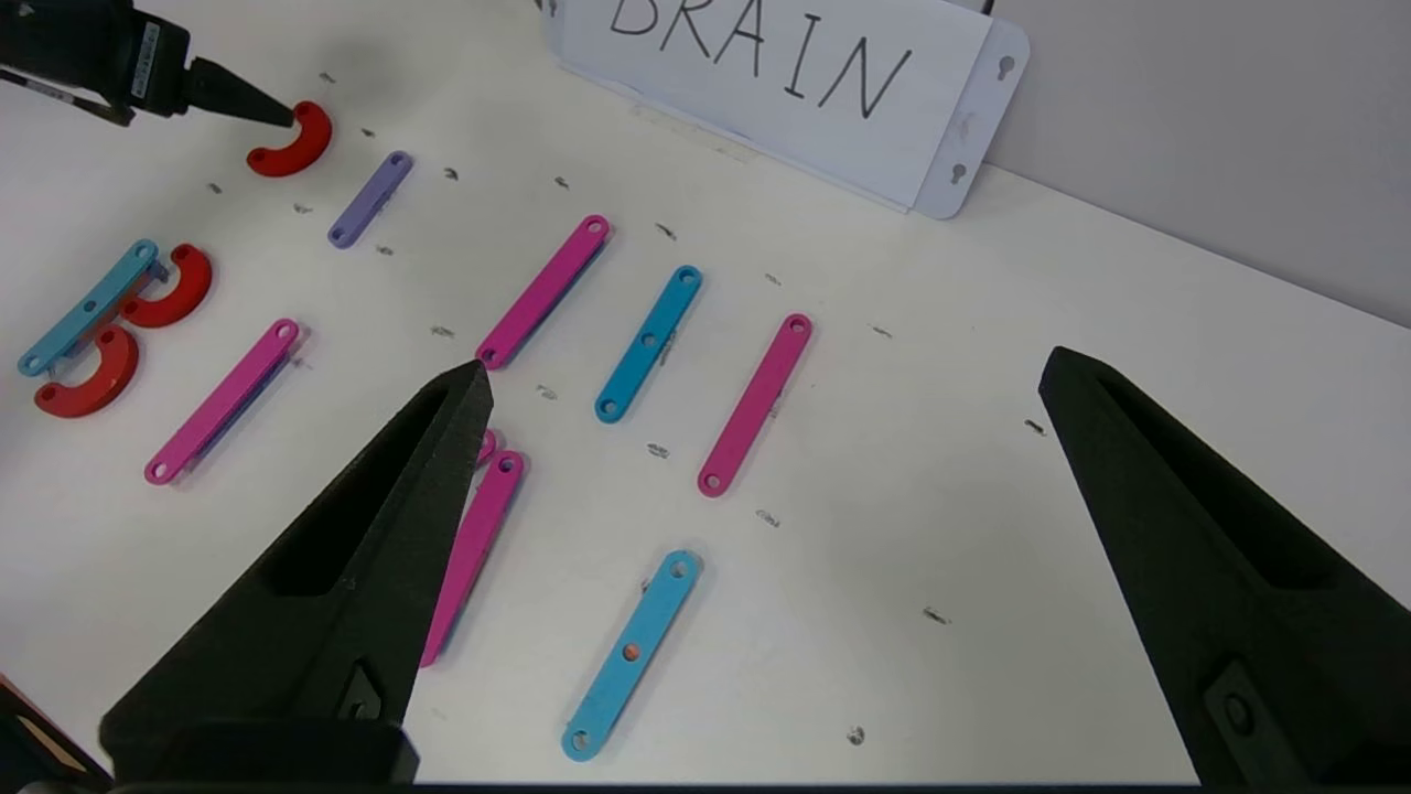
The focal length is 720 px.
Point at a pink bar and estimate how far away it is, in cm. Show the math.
Location: (790, 340)
Opposite edges: (705, 495), (804, 315)
Size in pixels = sqrt((804 - 705)**2 + (495 - 315)**2) = 205 px
Physical size ~ 13.0 cm
Distance from the camera = focal length * physical size / size in pixels = 720 * 13.0 / 205 = 45.7 cm
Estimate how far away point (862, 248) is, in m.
0.475
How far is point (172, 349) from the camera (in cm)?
49.0
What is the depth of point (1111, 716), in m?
0.361
